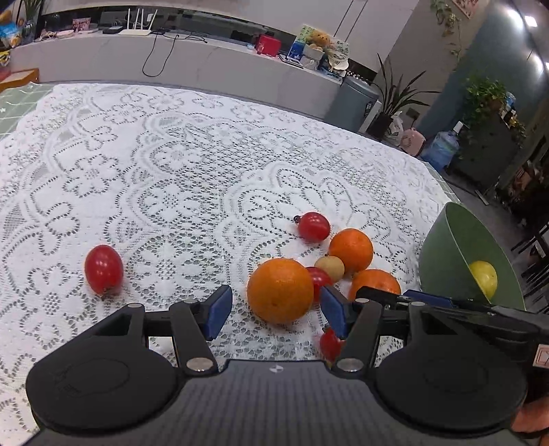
If a person has spotted the pale round fruit at (330,263), is looking rightward in the picture the right advice for finding the red cherry tomato at (103,268)?

No.

If the image were flipped so that left becomes right, which side of the small orange at (281,291) would the red cherry tomato at (103,268) be on, right or left?

Right.

